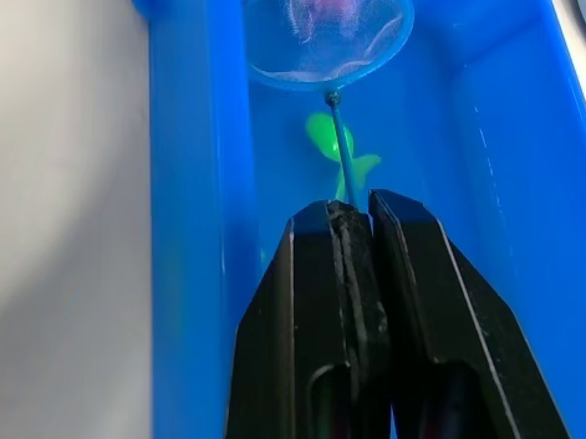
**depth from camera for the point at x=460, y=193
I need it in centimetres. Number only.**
25.7

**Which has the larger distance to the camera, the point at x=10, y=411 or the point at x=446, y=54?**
point at x=446, y=54

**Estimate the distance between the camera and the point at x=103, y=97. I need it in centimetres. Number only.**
18.3

